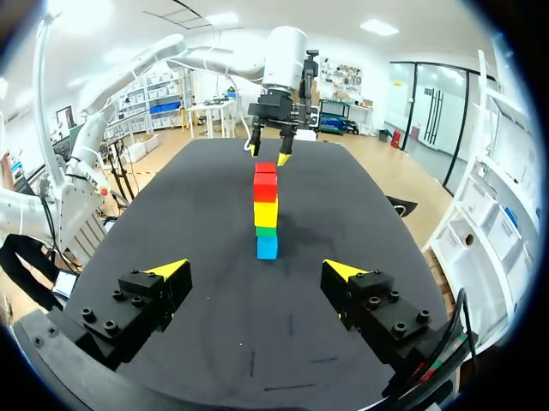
Is the point at (x=180, y=116) or the point at (x=131, y=134) the nearer one? Answer: the point at (x=131, y=134)
Can you tell how far the point at (x=113, y=240) is from the camera (millimeters)? Answer: 276 millimeters
Let me know the depth of the point at (x=286, y=193). Give it in millimeters. Answer: 421 millimeters
Could you work out the distance between the point at (x=401, y=210) and the point at (x=131, y=134) (millimeters)? Answer: 4585 millimeters
At what distance from the camera does the point at (x=163, y=285) appear (millimeters)? Answer: 63 millimeters
